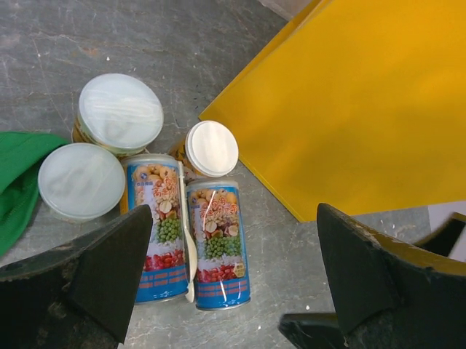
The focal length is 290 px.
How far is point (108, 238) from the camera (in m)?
0.10
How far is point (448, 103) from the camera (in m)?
0.23
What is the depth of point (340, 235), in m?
0.11
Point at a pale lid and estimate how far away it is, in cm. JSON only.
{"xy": [120, 110], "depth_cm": 26.0}
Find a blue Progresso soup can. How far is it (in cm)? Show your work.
Location: (217, 230)
Opposite edges: (213, 180), (224, 308)
Size in the image = sqrt((224 - 213)^2 + (308 - 180)^2) = 128 px
Real size ≈ 13.9 cm
Distance from the camera = focal length * real size / size in the image = 290 * 13.9 / 128 = 31.5 cm
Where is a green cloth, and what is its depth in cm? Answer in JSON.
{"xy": [23, 150], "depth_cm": 24.5}
